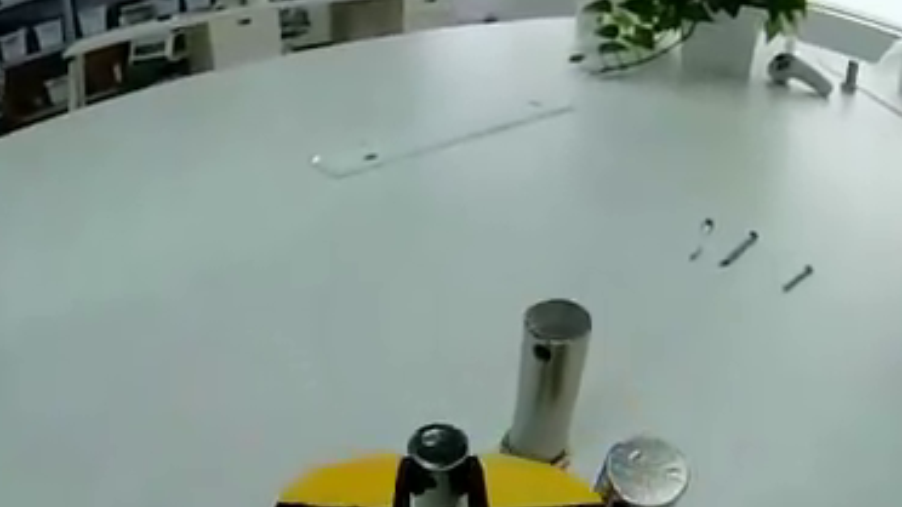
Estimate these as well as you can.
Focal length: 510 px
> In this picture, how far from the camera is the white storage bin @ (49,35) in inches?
137.2 inches
